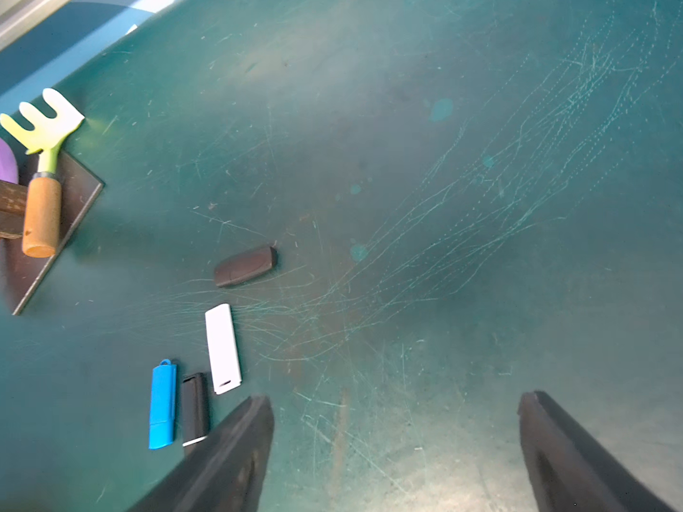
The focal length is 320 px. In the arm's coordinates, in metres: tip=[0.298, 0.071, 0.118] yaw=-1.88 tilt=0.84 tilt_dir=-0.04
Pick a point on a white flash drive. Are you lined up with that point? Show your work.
White flash drive: pixel (221, 335)
Spot straight below the gripper: (441, 389)
Gap right in the image: about -0.166 m
Gap up in the image: about 0.031 m
Image right, in the arm's axes = (cos(yaw), sin(yaw)) = (cos(-1.88), sin(-1.88)) = (-0.304, -0.953)
Image up, in the arm's axes = (-sin(yaw), cos(yaw)) = (0.953, -0.304)
Move = gap right * image right + gap up * image up = -0.166 * (-0.304, -0.953) + 0.031 * (0.953, -0.304) = (0.080, 0.149) m
New position = tip + move = (0.298, 0.071) + (0.080, 0.149) = (0.378, 0.220) m
Distance to move = sqrt(0.080^2 + 0.149^2) = 0.169 m
Lined up (within 0.02 m)? 0.169 >= 0.02, so no
